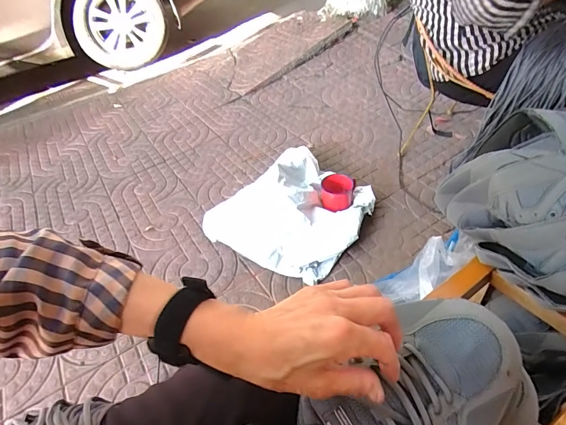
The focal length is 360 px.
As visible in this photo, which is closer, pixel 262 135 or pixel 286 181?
pixel 286 181

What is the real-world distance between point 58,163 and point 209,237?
99.8 centimetres

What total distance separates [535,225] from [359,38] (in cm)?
179.8

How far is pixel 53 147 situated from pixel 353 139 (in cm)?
145.8

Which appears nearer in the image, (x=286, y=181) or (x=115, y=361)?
(x=115, y=361)

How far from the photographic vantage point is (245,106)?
5.586ft

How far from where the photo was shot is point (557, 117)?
55.5 centimetres

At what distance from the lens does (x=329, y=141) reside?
1414mm

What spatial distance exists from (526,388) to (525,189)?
0.240 metres

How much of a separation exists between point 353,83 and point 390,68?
25.3cm

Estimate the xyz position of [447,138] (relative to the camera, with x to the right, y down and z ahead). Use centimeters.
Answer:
(60.6, -27.2, 132.9)

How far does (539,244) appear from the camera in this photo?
0.448m

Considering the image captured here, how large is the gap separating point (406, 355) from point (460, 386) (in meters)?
0.049

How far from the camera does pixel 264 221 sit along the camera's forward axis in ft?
3.420

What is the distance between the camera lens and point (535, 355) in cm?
55.7

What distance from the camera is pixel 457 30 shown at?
0.877m

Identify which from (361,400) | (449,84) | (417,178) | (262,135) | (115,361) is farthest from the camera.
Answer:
(262,135)

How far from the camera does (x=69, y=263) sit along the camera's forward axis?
264 millimetres

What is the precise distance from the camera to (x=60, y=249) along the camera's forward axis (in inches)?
10.41

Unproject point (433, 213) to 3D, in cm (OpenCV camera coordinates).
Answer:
(44.7, 0.3, 107.4)

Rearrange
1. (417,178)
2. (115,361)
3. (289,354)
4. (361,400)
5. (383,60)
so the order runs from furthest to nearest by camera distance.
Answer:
(383,60)
(417,178)
(115,361)
(361,400)
(289,354)

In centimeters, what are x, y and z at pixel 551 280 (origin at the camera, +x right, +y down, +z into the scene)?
(31.0, 7.8, 41.7)

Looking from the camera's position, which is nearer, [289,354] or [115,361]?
[289,354]
